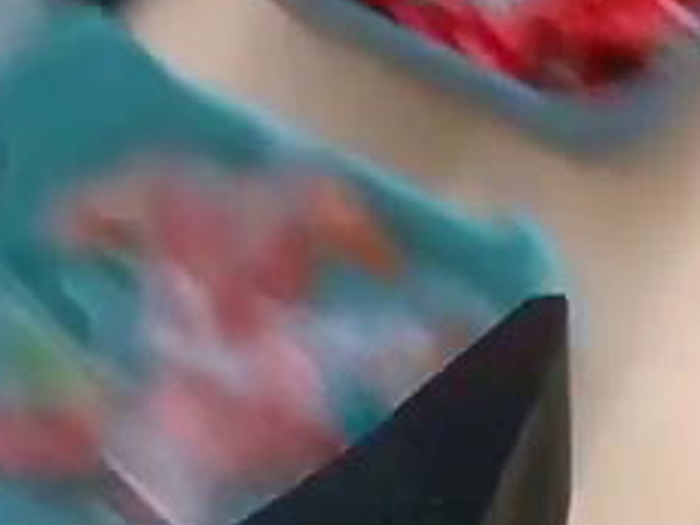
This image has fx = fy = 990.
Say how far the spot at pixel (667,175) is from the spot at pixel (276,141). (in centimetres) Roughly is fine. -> approximately 14 cm
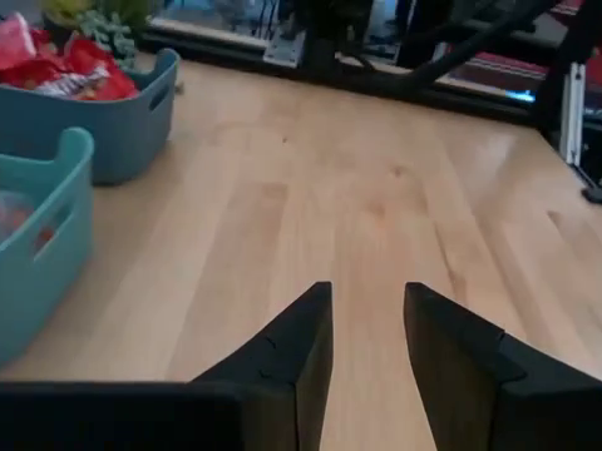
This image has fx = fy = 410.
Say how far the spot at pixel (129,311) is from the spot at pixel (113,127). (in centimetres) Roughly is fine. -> approximately 14 cm
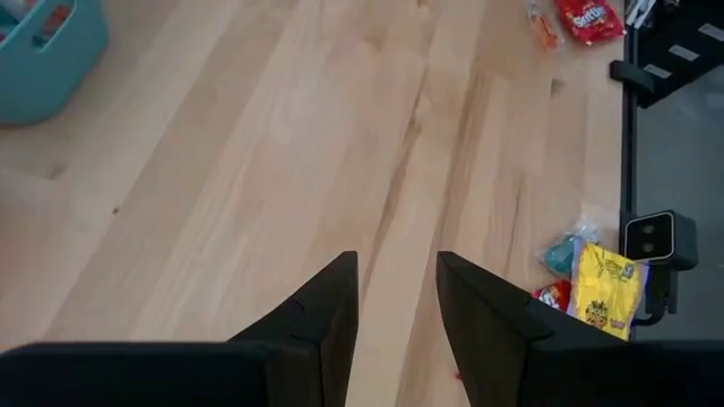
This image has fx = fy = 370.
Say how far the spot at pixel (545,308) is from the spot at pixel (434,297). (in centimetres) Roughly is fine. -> approximately 23 cm
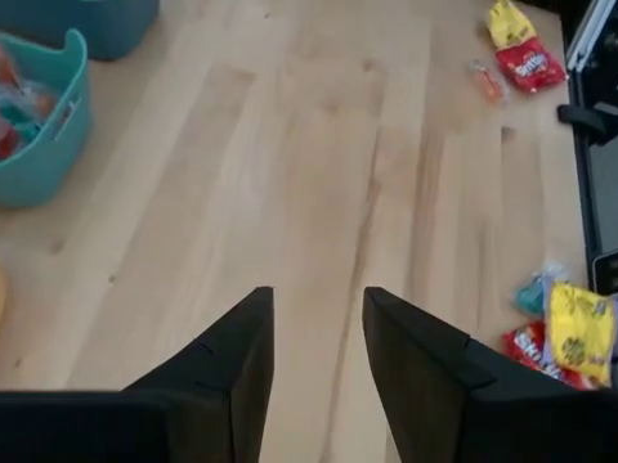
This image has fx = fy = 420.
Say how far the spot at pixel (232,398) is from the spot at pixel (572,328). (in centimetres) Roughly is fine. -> approximately 38 cm
